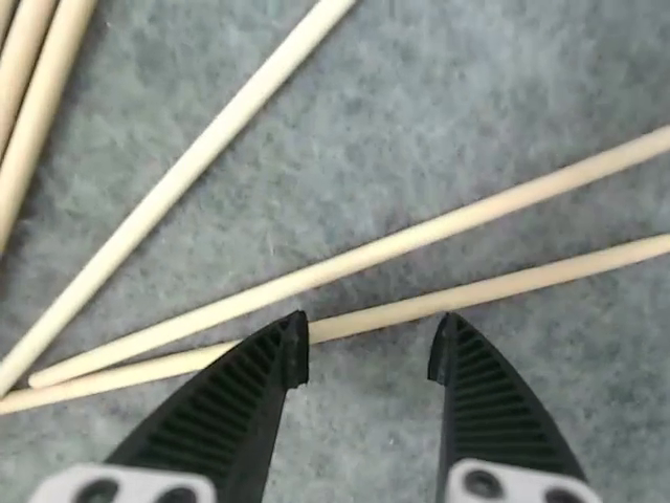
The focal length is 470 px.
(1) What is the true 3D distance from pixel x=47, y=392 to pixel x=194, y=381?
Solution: 0.067 m
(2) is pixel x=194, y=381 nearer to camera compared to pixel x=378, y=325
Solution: yes
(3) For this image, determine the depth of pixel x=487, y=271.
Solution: 0.137 m
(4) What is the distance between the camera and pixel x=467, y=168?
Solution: 0.130 m
